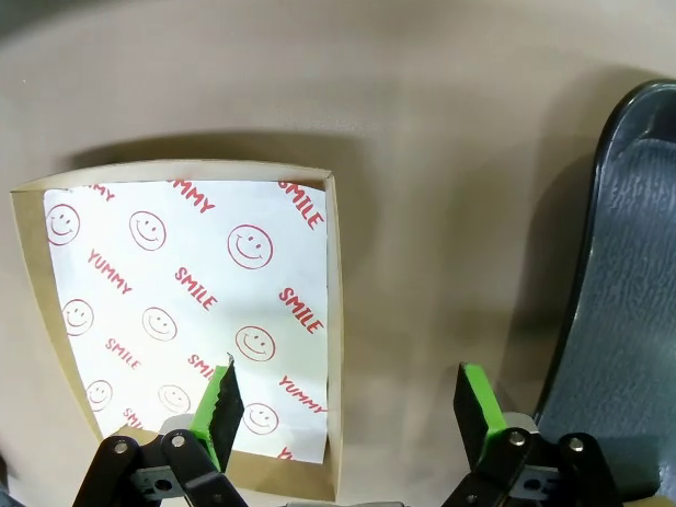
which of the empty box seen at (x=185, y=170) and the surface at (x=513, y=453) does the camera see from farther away the empty box seen at (x=185, y=170)
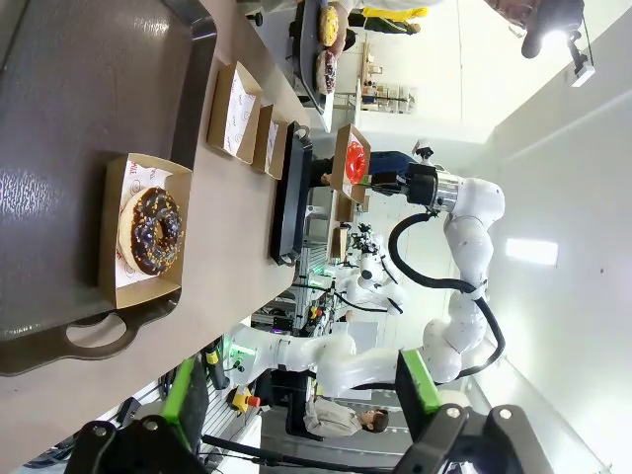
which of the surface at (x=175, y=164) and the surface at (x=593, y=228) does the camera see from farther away the surface at (x=593, y=228)
